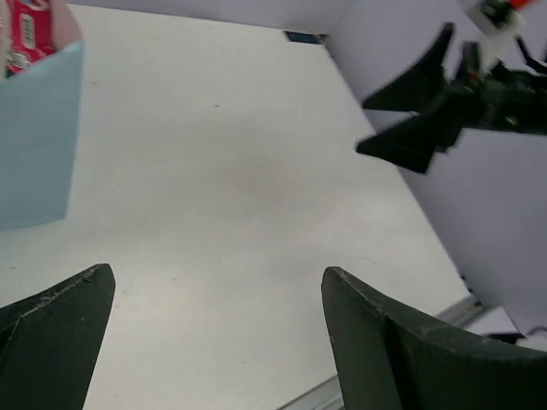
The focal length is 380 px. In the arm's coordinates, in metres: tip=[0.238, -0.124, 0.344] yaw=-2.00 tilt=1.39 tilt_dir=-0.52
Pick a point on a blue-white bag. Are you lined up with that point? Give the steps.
Blue-white bag: at (2, 138)
Where the gripper would land, going straight down: (95, 372)
Offset right in the picture ≈ -0.118 m
Offset up in the picture ≈ 0.144 m
Picture right, in the arm's axes = (cos(yaw), sin(yaw)) = (cos(-2.00), sin(-2.00)) = (-0.416, -0.909)
Picture up, in the arm's axes = (-sin(yaw), cos(yaw)) = (0.909, -0.416)
Move = offset right × picture right + offset up × picture up = -0.118 × (-0.416, -0.909) + 0.144 × (0.909, -0.416) = (0.180, 0.047) m
New position = tip + move = (0.238, -0.124) + (0.180, 0.047) = (0.418, -0.077) m
Length of the move = √(0.180² + 0.047²) = 0.186 m
Lined up (within 0.02 m)? 0.186 ≥ 0.02, so no
